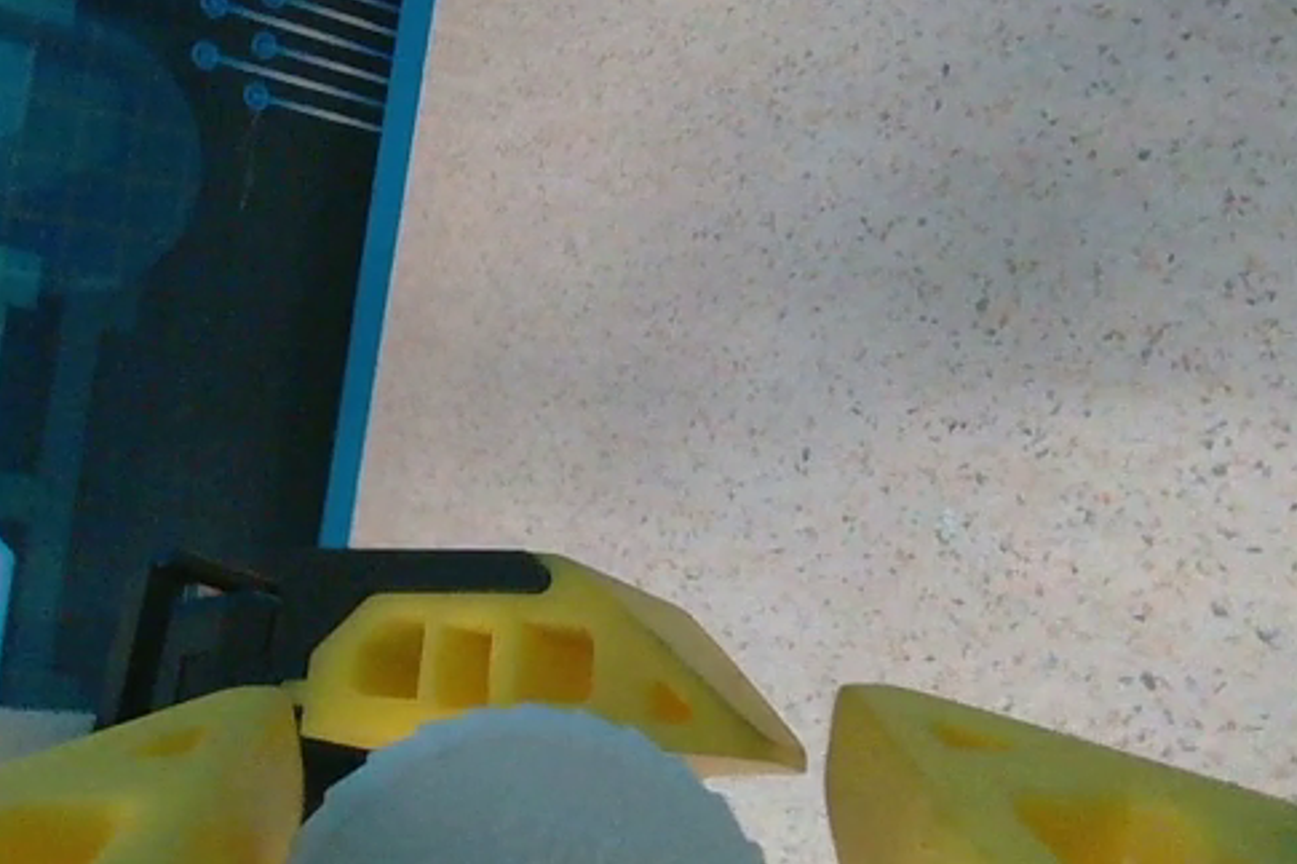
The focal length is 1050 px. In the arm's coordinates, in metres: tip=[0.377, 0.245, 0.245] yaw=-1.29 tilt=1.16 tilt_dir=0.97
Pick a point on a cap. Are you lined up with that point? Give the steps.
Cap: at (520, 849)
Spot straight below the gripper: (562, 739)
Error right in the picture ≈ 0.009 m (measured parallel to the ground, though from here the point appears left of the landing spot)
Error up in the picture ≈ -0.008 m
Picture right, in the arm's axes = (cos(yaw), sin(yaw)) = (cos(-1.29), sin(-1.29)) = (0.277, -0.961)
Picture up, in the arm's axes = (-sin(yaw), cos(yaw)) = (0.961, 0.277)
Move = error right * picture right + error up * picture up = 0.009 * (0.277, -0.961) + (-0.008) * (0.961, 0.277) = (-0.005, -0.011) m
Target = tip + move = (0.377, 0.245) + (-0.005, -0.011) = (0.372, 0.234) m
Length of the move = sqrt((-0.005)^2 + (-0.011)^2) = 0.012 m
Lined up (within 0.02 m)? 0.012 < 0.02, so yes
